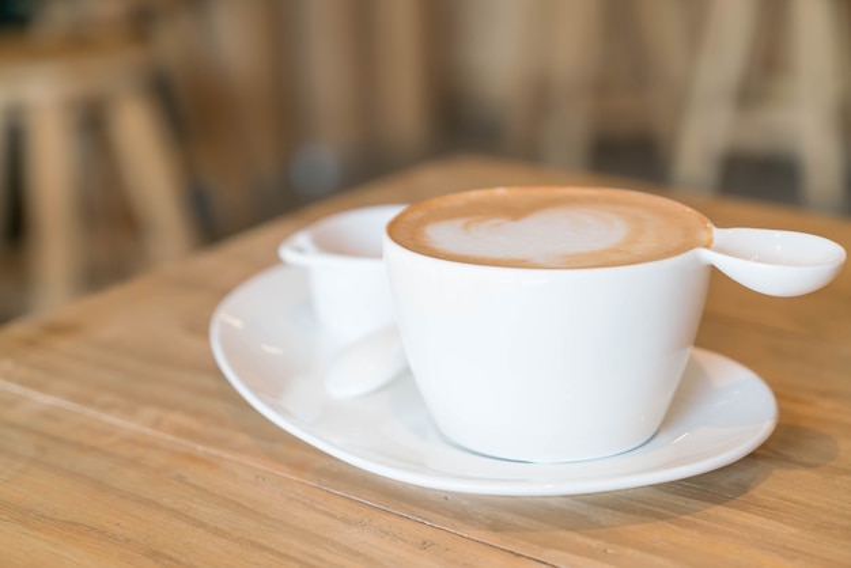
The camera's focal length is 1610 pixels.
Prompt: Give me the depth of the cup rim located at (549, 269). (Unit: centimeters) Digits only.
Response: 47.2

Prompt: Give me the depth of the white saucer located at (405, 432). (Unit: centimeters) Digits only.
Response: 52.7

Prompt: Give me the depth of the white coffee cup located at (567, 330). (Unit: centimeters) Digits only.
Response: 47.5

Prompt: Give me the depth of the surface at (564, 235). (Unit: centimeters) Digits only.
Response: 50.9

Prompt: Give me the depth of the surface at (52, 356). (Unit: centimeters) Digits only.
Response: 61.7

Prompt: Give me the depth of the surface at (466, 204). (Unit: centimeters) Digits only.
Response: 54.7

